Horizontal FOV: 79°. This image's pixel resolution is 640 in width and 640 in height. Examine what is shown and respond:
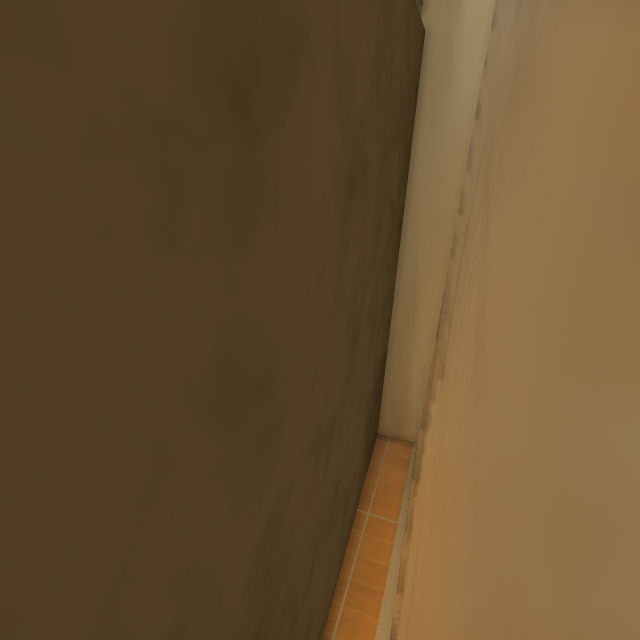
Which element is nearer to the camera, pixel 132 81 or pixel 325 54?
pixel 132 81

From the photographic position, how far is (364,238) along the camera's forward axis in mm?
611

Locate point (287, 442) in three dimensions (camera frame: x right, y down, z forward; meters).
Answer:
(-0.033, 0.124, 0.392)

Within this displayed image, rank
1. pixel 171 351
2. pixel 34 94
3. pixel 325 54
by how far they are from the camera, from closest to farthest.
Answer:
1. pixel 34 94
2. pixel 171 351
3. pixel 325 54

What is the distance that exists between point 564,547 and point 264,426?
0.273 meters

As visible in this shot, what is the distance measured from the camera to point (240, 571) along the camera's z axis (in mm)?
324

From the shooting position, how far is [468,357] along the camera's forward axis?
0.265m

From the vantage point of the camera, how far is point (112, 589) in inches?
6.88

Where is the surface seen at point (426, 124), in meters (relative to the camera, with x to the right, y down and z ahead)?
(0.276, -0.506, 1.006)

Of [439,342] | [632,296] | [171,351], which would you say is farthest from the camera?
[439,342]

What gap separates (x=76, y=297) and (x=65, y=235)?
0.021m

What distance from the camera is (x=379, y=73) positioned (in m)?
0.527

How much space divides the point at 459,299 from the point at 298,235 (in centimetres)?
21.8

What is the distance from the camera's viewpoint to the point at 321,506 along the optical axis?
24.46 inches

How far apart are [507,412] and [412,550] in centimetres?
52.6

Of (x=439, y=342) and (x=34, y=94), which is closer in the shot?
(x=34, y=94)

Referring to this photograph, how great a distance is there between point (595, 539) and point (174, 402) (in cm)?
18.0

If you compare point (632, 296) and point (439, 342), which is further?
point (439, 342)

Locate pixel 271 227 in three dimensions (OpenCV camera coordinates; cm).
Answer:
(-3.4, -6.5, 27.5)

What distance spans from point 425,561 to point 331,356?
0.257m

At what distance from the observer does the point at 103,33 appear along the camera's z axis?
127 millimetres

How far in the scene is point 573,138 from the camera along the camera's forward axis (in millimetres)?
106

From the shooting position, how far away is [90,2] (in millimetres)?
121
